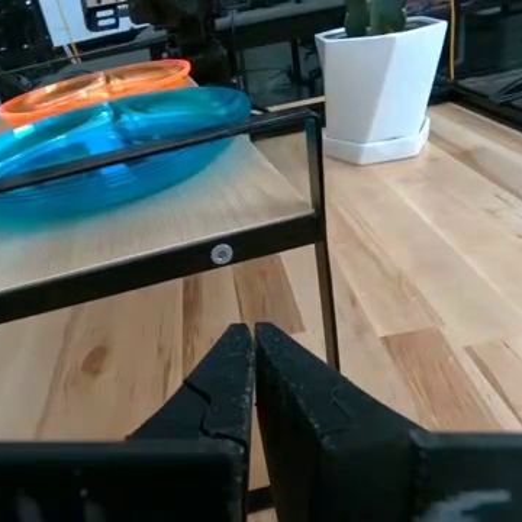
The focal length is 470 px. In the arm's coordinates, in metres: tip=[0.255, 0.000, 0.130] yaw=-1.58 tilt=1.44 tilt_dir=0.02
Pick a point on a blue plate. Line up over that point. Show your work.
Blue plate: at (164, 115)
Where the gripper would land: below the picture
Error right in the picture ≈ -0.031 m
Error up in the picture ≈ 0.171 m
Picture right, in the arm's axes = (cos(yaw), sin(yaw)) = (cos(-1.58), sin(-1.58)) = (-0.009, -1.000)
Picture up, in the arm's axes = (-sin(yaw), cos(yaw)) = (1.000, -0.009)
Move = error right · picture right + error up · picture up = -0.031 · (-0.009, -1.000) + 0.171 · (1.000, -0.009) = (0.171, 0.029) m
Goal = tip + move = (0.255, 0.000) + (0.171, 0.029) = (0.426, 0.029) m
Length of the move = √(0.171² + 0.029²) = 0.173 m
Lined up to begin with (within 0.02 m)? 0.173 ≥ 0.02, so no
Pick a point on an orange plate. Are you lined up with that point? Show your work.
Orange plate: at (161, 74)
Where the gripper would land: below the picture
Error right in the picture ≈ -0.051 m
Error up in the picture ≈ 0.372 m
Picture right, in the arm's axes = (cos(yaw), sin(yaw)) = (cos(-1.58), sin(-1.58)) = (-0.009, -1.000)
Picture up, in the arm's axes = (-sin(yaw), cos(yaw)) = (1.000, -0.009)
Move = error right · picture right + error up · picture up = -0.051 · (-0.009, -1.000) + 0.372 · (1.000, -0.009) = (0.372, 0.048) m
Goal = tip + move = (0.255, 0.000) + (0.372, 0.048) = (0.627, 0.048) m
Length of the move = √(0.372² + 0.048²) = 0.375 m
Lined up (within 0.02 m)? 0.375 ≥ 0.02, so no
